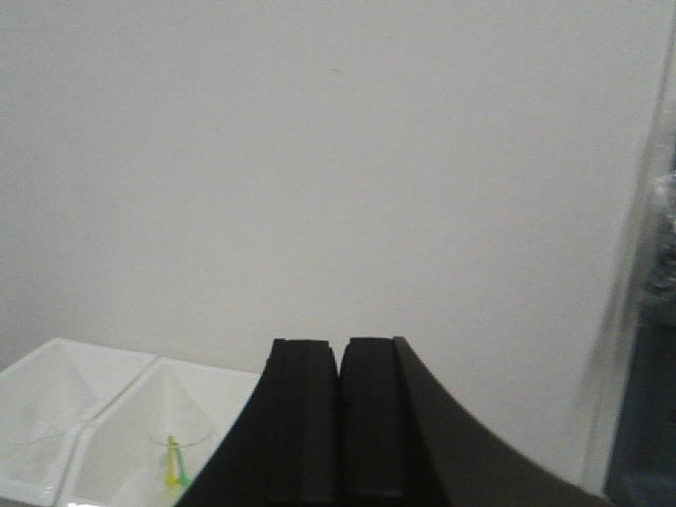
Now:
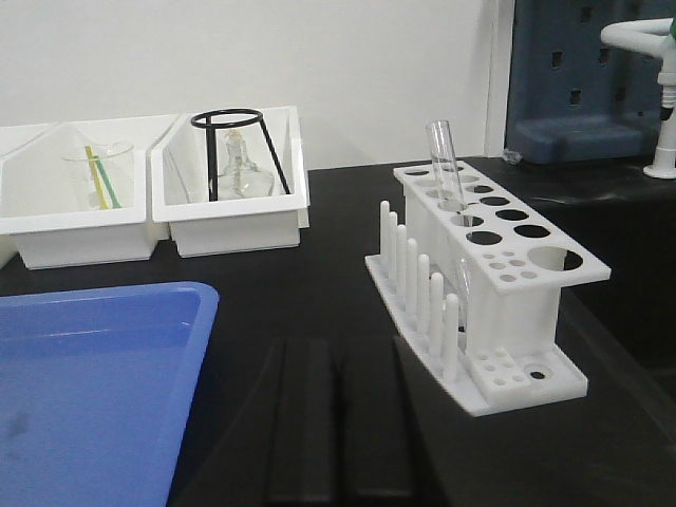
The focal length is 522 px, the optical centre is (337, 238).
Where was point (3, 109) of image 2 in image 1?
[114, 329]
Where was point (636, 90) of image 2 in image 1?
out of view
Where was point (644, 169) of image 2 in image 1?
out of view
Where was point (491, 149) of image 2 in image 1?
[587, 485]
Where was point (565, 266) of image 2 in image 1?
out of view
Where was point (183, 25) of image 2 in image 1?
[292, 296]
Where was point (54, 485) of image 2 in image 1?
out of view
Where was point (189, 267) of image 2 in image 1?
out of view
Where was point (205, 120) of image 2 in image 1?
hidden
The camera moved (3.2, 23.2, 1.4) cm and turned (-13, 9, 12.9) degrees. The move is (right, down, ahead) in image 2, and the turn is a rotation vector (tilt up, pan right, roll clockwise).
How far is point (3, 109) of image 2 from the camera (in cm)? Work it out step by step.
Match in image 1: (114, 329)
Lens distortion: small
Without the rotation = (114, 329) rotated by (13, -9, -12.9) degrees = (32, 272)
Parallax in y = 272 - 109 = 163 px
Pixels from centre = 272 - 238 = 34 px
Depth = (focal length * move down - pixels from centre * move ahead) / parallax = (522 * 23.2 - 34 * 1.4) / 163 = (12110.4 - 47.6) / 163 = 12062.8 / 163 = 74.0 cm
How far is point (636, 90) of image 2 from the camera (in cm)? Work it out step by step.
Match in image 1: out of view, so can't triangulate
Depth ≈ 78.1 cm
